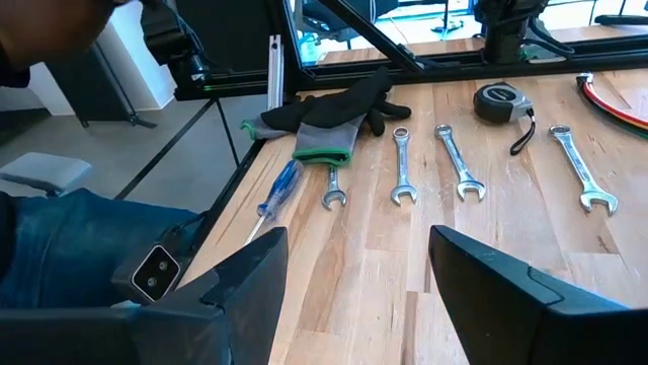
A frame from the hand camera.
Prompt: how far do the fingers have to go forward to get to the silver wrench located at (594,196)
Roughly is fine.
Response: 0.20 meters or so.

Prompt: Is the blue-handled screwdriver within a radius of 0.17 meters around the gripper fingertips? Return a boolean.
Response: False

Prompt: Does the silver wrench located at (594,196) appear on the left or right relative to the tool tip?
Response: Easy: right.

